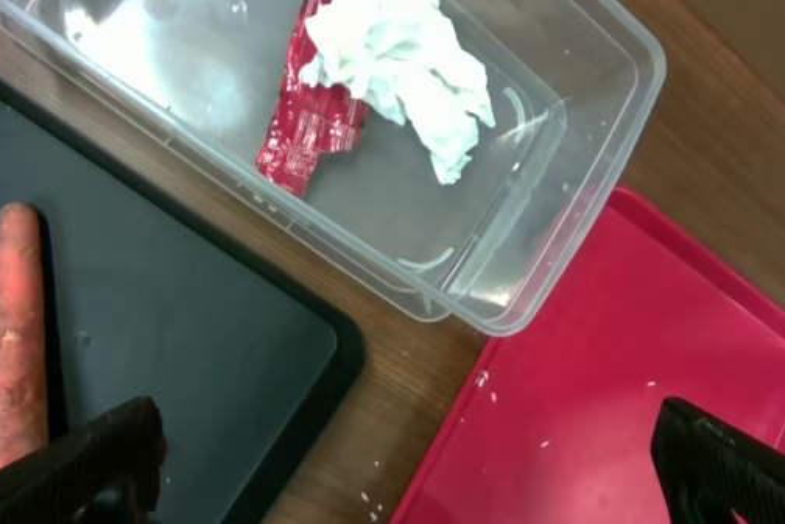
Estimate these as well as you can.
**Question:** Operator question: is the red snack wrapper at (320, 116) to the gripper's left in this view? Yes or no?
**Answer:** Yes.

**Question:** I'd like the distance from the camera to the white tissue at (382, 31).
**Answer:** The white tissue at (382, 31) sits about 290 mm away.

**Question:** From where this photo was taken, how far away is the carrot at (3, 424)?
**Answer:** It's roughly 240 mm from the lens.

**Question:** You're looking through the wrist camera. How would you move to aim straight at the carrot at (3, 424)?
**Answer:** About 195 mm left and 111 mm down.

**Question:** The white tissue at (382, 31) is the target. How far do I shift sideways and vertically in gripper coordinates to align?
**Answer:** The in-plane displacement from the gripper axis to the white tissue at (382, 31) amounts to 17 mm left and 54 mm up.

